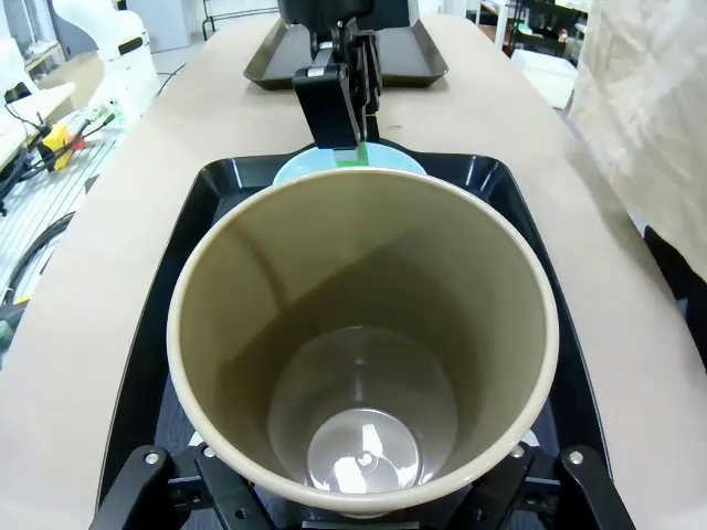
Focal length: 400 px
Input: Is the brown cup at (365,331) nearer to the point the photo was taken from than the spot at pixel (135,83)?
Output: Yes
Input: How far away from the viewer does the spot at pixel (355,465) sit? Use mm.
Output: 164 mm
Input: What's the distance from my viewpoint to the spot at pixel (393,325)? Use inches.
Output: 6.4 in
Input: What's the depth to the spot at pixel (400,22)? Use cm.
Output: 21.6 cm
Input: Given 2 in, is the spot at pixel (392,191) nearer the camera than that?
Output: No
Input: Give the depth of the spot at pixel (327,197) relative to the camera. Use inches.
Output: 4.9 in
